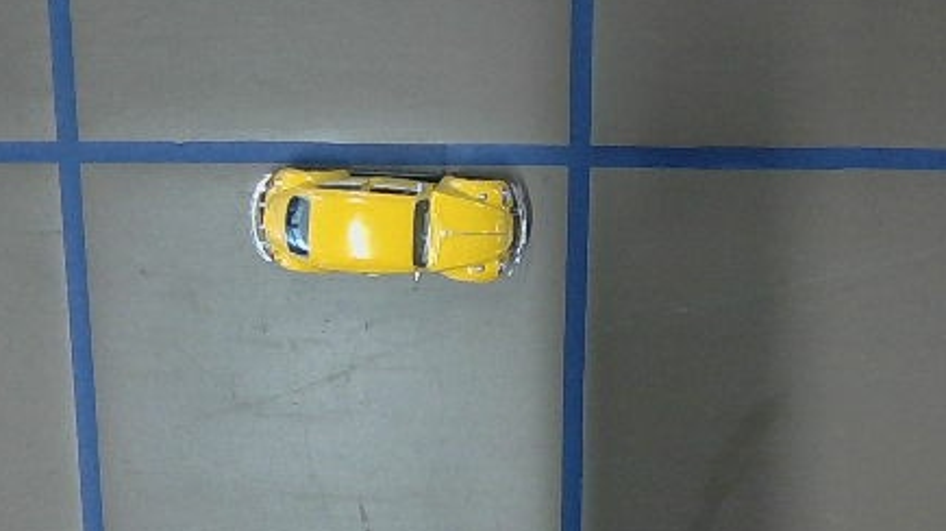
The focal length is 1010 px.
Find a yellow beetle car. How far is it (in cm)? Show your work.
Position in the image: (457, 227)
Opposite edges: (386, 272), (392, 174)
Span in pixels = √((392 − 386)² + (272 − 174)²) = 98 px
Real span ≈ 4.5 cm
Depth = focal length × real span ÷ span in pixels = 1010 × 4.5 ÷ 98 = 46.4 cm
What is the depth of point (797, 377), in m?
0.495
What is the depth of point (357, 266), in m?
0.444
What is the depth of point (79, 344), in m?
0.493
